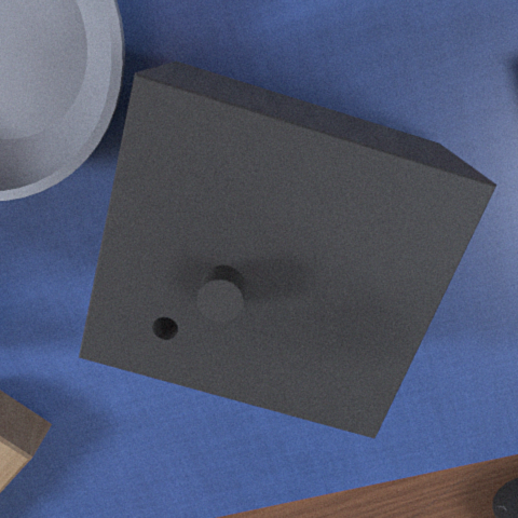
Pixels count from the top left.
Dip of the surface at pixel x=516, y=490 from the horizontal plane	90°
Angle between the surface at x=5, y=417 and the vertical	0°
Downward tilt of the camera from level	68°
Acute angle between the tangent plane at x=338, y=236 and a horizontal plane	0°
